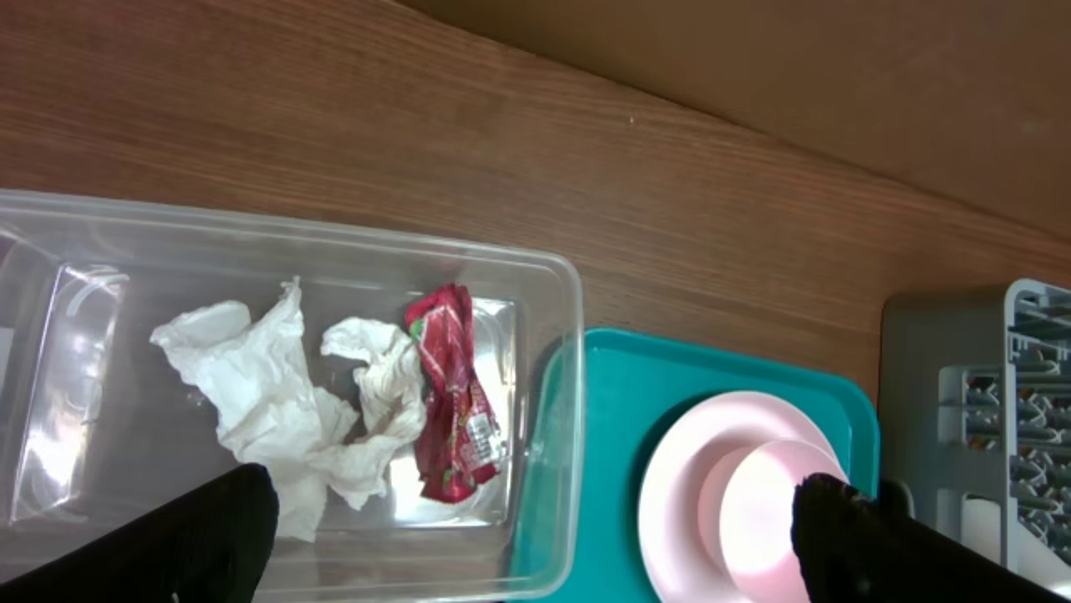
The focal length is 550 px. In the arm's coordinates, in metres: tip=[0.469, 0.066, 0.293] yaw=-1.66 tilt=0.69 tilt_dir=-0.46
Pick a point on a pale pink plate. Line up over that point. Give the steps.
Pale pink plate: pixel (742, 419)
Going straight down, the gripper lands at: (417, 425)
Error right in the image ≈ 0.253 m
Error up in the image ≈ 0.003 m
Image right, in the arm's axes = (cos(yaw), sin(yaw)) = (cos(-1.66), sin(-1.66)) = (-0.089, -0.996)
Image up, in the arm's axes = (-sin(yaw), cos(yaw)) = (0.996, -0.089)
Move = error right × image right + error up × image up = 0.253 × (-0.089, -0.996) + 0.003 × (0.996, -0.089) = (-0.020, -0.252) m
Target = tip + move = (0.469, 0.066) + (-0.020, -0.252) = (0.449, -0.186) m
Length of the move = √((-0.020)² + (-0.252)²) = 0.253 m
Lined up already (within 0.02 m)? 0.253 ≥ 0.02, so no
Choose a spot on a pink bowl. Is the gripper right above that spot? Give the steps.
Pink bowl: pixel (753, 479)
Going straight down, the gripper lands at: (417, 425)
Error right in the image ≈ 0.234 m
Error up in the image ≈ -0.038 m
Image right, in the arm's axes = (cos(yaw), sin(yaw)) = (cos(-1.66), sin(-1.66)) = (-0.089, -0.996)
Image up, in the arm's axes = (-sin(yaw), cos(yaw)) = (0.996, -0.089)
Move = error right × image right + error up × image up = 0.234 × (-0.089, -0.996) + (-0.038) × (0.996, -0.089) = (-0.059, -0.230) m
Target = tip + move = (0.469, 0.066) + (-0.059, -0.230) = (0.410, -0.164) m
Length of the move = √((-0.059)² + (-0.230)²) = 0.237 m
Lined up (within 0.02 m)? 0.237 ≥ 0.02, so no
